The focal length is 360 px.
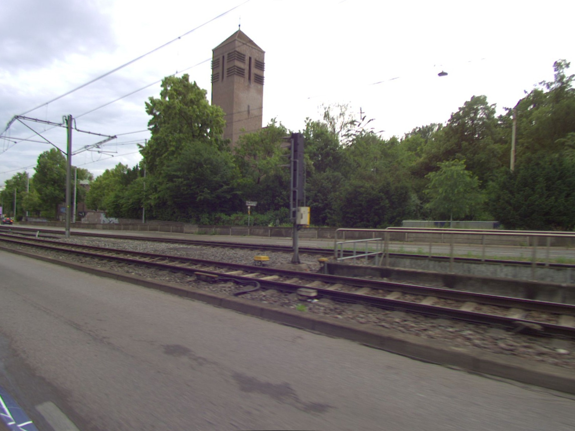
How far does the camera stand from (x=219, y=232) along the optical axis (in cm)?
3161

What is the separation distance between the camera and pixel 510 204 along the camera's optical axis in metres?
23.4

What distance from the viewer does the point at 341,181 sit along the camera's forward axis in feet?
111

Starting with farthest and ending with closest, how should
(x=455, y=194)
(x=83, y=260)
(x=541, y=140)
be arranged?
(x=541, y=140)
(x=455, y=194)
(x=83, y=260)

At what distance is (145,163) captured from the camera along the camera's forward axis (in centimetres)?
4236

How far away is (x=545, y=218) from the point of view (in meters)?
22.1

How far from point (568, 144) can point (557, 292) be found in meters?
30.9

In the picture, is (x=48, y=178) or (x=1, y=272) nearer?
(x=1, y=272)

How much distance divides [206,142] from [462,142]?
29.6 meters

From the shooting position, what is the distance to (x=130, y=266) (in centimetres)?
1063

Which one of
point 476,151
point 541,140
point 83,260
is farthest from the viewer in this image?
point 476,151

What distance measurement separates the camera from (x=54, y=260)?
1217cm

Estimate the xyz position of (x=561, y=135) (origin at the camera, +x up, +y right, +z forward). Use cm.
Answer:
(659, 2312, 3071)

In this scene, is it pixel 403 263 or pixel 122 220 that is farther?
pixel 122 220

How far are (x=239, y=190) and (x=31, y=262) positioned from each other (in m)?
25.7

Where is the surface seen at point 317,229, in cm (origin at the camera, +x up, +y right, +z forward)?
(-125, 266, 3239)

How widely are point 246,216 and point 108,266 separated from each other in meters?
28.2

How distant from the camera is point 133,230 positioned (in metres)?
40.7

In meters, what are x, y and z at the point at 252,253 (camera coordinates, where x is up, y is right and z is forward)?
(-1.61, -1.51, 15.64)

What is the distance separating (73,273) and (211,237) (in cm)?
2131

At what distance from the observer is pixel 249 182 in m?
37.0

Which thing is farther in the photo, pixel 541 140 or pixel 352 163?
pixel 352 163

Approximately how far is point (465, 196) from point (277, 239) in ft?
54.4
